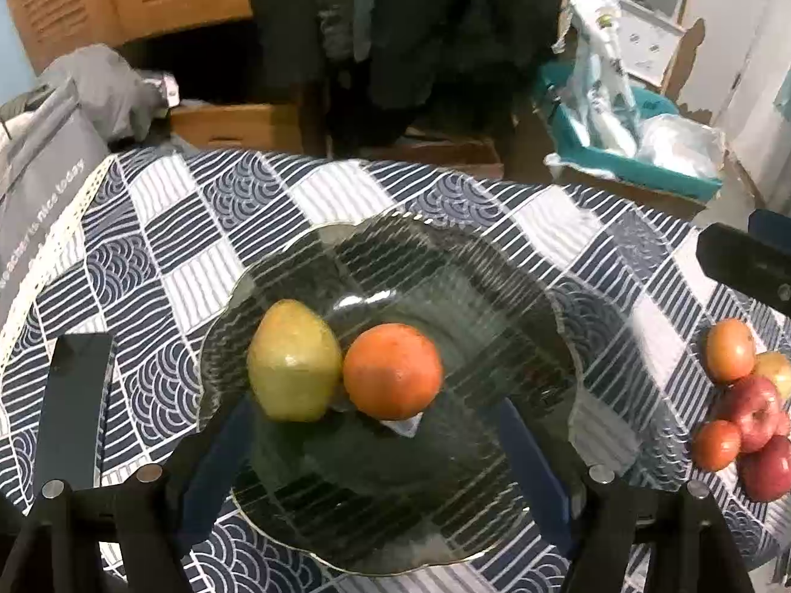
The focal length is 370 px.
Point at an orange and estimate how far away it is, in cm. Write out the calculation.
Pixel: (392, 365)
Opposite edges: (343, 371), (443, 371)
Size in the image = 443 - 343 = 100 px
True size ≈ 6.2 cm
Depth = focal length * true size / size in the image = 370 * 6.2 / 100 = 22.9 cm
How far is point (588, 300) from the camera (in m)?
0.27
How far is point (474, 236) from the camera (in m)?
0.27
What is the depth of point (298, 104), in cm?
67.2
